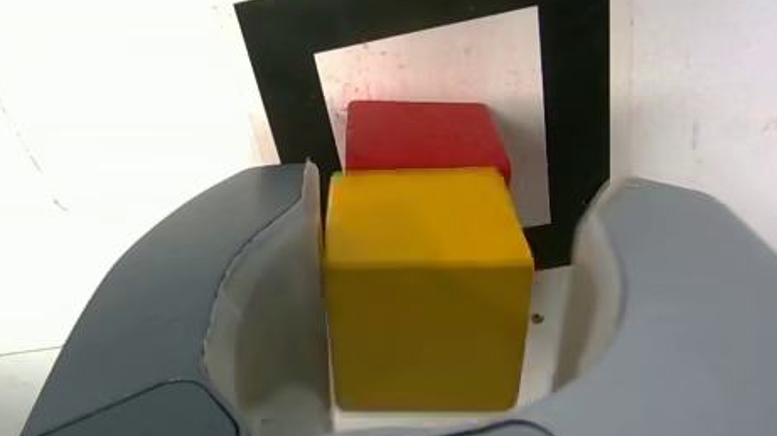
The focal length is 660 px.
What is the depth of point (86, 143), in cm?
20.7
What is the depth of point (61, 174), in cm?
21.3
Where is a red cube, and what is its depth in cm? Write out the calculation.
Pixel: (388, 133)
Edge pixels: (346, 132), (502, 143)
Apparent span = sqrt((502 - 346)^2 + (143 - 132)^2) = 156 px
True span ≈ 4.1 cm
Depth = focal length * true span / apparent span = 660 * 4.1 / 156 = 17.3 cm
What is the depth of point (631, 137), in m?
0.19
